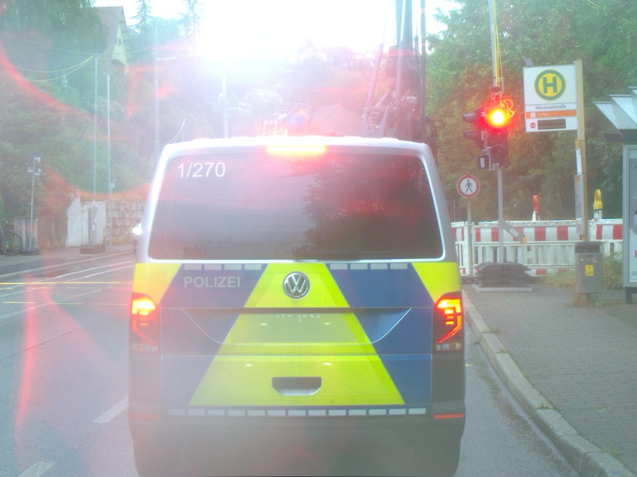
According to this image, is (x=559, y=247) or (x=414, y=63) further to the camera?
(x=414, y=63)

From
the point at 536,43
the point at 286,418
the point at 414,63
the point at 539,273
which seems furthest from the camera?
the point at 414,63

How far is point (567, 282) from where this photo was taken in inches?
917

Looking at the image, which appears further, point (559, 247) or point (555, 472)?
point (559, 247)

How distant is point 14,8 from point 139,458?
143ft

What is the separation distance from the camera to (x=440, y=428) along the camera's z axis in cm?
700

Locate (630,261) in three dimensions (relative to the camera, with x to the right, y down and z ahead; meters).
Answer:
(5.19, 0.38, 22.75)

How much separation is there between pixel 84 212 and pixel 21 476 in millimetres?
39561

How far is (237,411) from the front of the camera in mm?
6997

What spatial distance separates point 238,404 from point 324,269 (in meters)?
0.82

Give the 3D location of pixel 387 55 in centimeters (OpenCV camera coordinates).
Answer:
(294, -768, 5760)

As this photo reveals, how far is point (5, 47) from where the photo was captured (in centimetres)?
4804

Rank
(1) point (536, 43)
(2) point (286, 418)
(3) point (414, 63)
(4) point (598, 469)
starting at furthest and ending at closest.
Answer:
(3) point (414, 63)
(1) point (536, 43)
(4) point (598, 469)
(2) point (286, 418)

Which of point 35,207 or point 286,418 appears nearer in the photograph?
point 286,418

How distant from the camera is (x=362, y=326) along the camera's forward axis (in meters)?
7.02

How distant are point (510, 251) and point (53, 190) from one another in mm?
23378

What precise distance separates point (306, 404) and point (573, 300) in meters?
14.0

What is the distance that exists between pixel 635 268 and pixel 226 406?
13.0 m

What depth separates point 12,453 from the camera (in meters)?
8.70

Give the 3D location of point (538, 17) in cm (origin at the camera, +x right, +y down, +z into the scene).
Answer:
(523, -524, 3257)

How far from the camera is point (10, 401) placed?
1099 centimetres

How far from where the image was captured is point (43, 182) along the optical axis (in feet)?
141

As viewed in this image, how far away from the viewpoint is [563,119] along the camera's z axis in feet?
62.7
